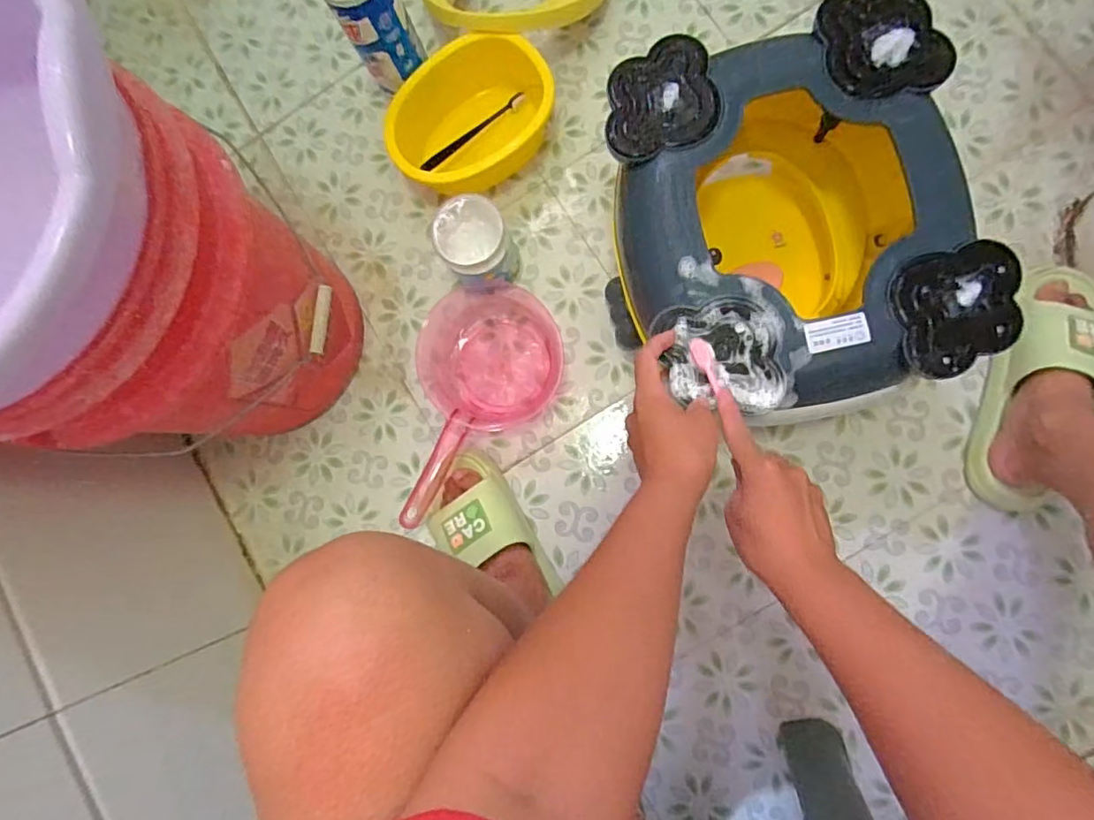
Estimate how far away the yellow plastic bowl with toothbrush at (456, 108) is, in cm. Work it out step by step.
Edges: (385, 115), (551, 115)
True size parallel to the image plane ≈ 21.0 cm
Size in the image = 551 - 385 = 166 px
Focal length ≈ 570 px
Depth = focal length × true size / size in the image = 570 × 21.0 / 166 = 72.1 cm
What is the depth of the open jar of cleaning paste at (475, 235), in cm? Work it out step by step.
Edges: (472, 194), (472, 286)
True size parallel to the image plane ≈ 11.0 cm
Size in the image = 286 - 194 = 92 px
Depth = focal length × true size / size in the image = 570 × 11.0 / 92 = 68.2 cm
